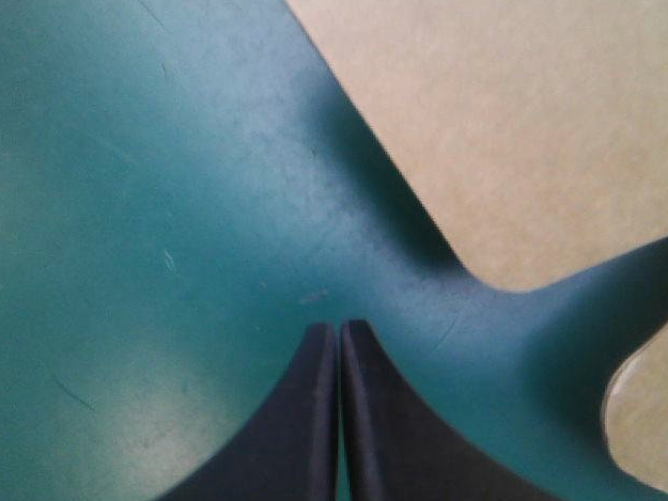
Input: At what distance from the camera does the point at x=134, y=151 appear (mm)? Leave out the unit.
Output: 178
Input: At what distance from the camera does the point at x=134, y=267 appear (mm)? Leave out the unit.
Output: 175
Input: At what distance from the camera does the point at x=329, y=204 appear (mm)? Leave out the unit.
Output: 178
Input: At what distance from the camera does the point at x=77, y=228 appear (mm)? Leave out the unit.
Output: 176
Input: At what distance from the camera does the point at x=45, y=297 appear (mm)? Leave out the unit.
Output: 175
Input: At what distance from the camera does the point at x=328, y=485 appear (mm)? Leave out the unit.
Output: 66
